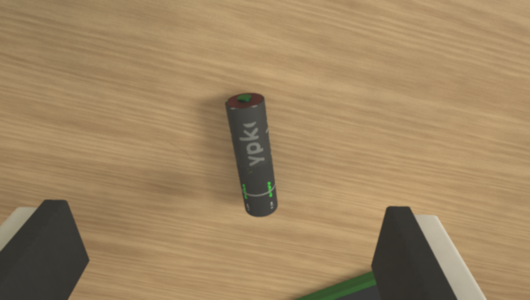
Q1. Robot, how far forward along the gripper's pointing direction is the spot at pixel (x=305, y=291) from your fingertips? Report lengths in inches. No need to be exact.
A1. 2 inches

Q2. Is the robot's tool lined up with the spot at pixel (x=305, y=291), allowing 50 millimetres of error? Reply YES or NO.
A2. NO

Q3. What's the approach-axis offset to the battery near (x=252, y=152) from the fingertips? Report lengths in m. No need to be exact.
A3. 0.04 metres

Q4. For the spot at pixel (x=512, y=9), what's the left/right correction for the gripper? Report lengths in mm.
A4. right by 90 millimetres

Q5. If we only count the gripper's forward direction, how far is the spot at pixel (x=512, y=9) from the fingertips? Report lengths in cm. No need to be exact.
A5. 5 centimetres

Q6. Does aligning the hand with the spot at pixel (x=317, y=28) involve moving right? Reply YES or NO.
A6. YES

